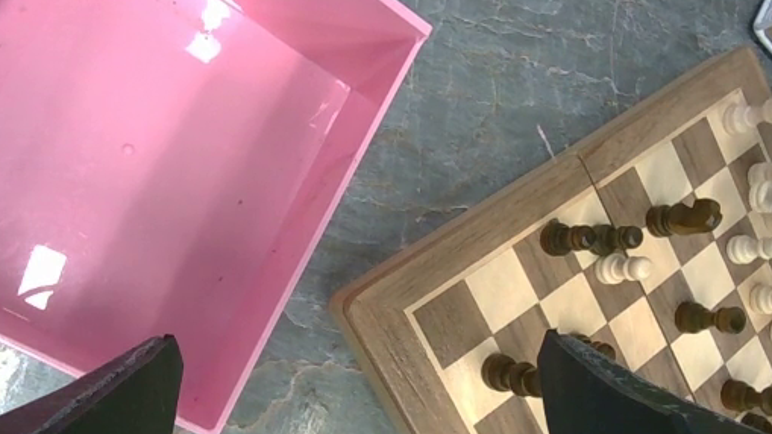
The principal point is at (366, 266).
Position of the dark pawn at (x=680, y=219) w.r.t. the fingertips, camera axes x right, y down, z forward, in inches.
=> (6.1, -1.7, 6.7)
